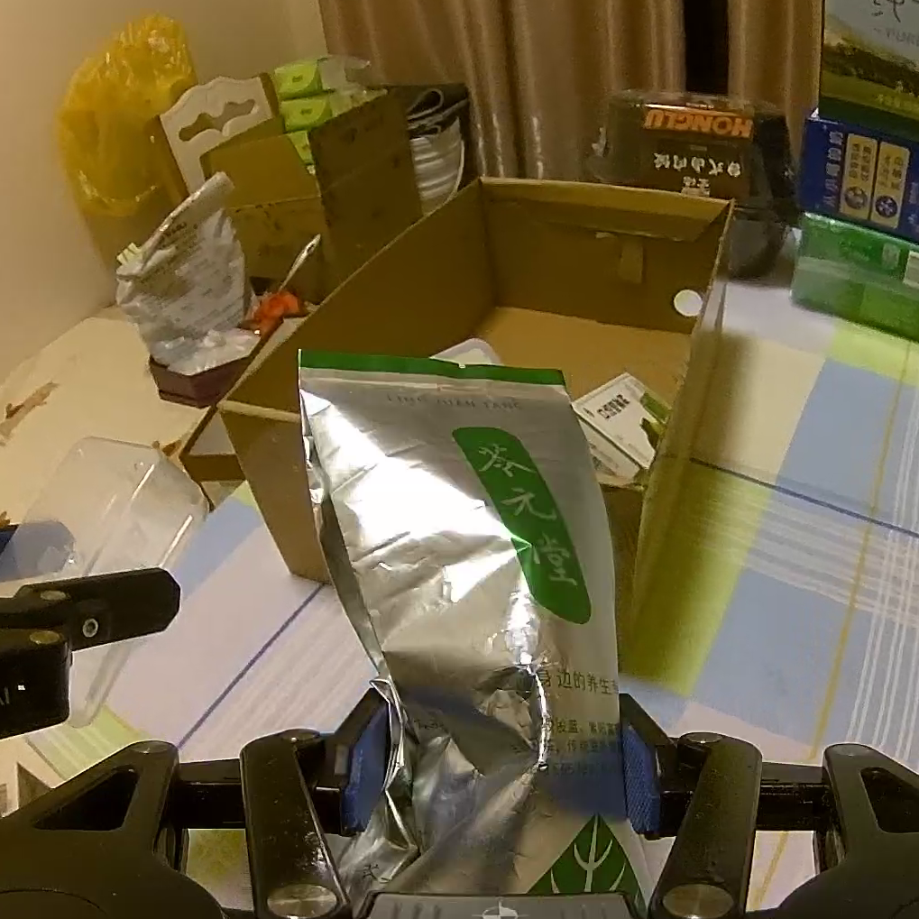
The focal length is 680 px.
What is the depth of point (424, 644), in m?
0.121
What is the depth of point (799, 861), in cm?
25.5
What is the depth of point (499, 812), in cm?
11.2
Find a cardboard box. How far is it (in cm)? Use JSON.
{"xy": [568, 277], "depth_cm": 54.0}
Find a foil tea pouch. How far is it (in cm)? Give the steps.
Location: (453, 481)
Edges: (360, 634), (613, 614)
Span in pixels = sqrt((613 - 360)^2 + (634 - 614)^2) = 254 px
Real span: about 4.9 cm
Depth = focal length * real span / span in pixels = 680 * 4.9 / 254 = 13.1 cm
